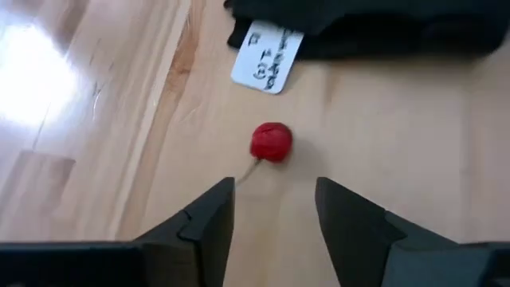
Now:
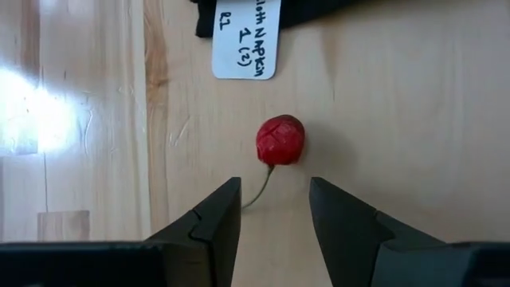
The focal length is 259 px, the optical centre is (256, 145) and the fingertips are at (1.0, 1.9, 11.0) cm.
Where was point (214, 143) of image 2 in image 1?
[215, 130]
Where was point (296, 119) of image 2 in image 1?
[288, 128]
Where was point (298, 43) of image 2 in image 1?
[307, 74]
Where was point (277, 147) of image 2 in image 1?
[268, 144]
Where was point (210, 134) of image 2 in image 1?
[213, 122]
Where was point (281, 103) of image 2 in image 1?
[280, 114]
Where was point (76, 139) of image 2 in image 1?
[88, 96]
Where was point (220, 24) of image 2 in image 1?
[249, 41]
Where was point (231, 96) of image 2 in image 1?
[240, 98]
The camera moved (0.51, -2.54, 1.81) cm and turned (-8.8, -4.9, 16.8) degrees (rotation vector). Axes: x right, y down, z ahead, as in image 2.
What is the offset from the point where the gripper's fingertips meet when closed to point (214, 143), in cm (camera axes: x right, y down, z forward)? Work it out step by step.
Same point in image 1: (215, 130)
Lens distortion: small
Corrected for the turn = (215, 130) rotated by (8.8, 4.9, -16.8) degrees = (228, 100)
Parallax in y = 100 - 143 = -43 px
Pixels from centre = 100 - 145 = -45 px
Depth = (focal length * move down - pixels from centre * move ahead) / parallax = (259 * (-2.54) - (-45) * 1.81) / (-43) = (-657.86 - (-81.45)) / (-43) = -576.41 / (-43) = 13.4 cm
Right of the camera = (x - centre x) * depth / focal length = (214 - 256) * 13.4 / 259 = -2.2 cm
Down from the camera = (y - centre y) * depth / focal length = (143 - 145) * 13.4 / 259 = -0.1 cm
Offset = (right, down, depth) - fingertips = (-2.2, -0.1, 13.4) - (1.0, 1.9, 11.0) = (-3.2, -2.0, 2.4) cm
Between the fingers? no
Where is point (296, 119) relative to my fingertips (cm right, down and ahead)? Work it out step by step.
Same point in image 1: (288, 128)
Lens distortion: small
Corrected for the turn = (288, 128) rotated by (8.8, 4.9, -16.8) degrees = (299, 75)
Parallax in y = 75 - 119 = -44 px
Pixels from centre = 75 - 145 = -70 px
Depth = (focal length * move down - pixels from centre * move ahead) / parallax = (259 * (-2.54) - (-70) * 1.81) / (-44) = (-657.86 - (-126.7)) / (-44) = -531.16 / (-44) = 12.1 cm
Right of the camera = (x - centre x) * depth / focal length = (296 - 256) * 12.1 / 259 = 1.9 cm
Down from the camera = (y - centre y) * depth / focal length = (119 - 145) * 12.1 / 259 = -1.2 cm
Offset = (right, down, depth) - fingertips = (1.9, -1.2, 12.1) - (1.0, 1.9, 11.0) = (0.9, -3.1, 1.1) cm
Between the fingers? no
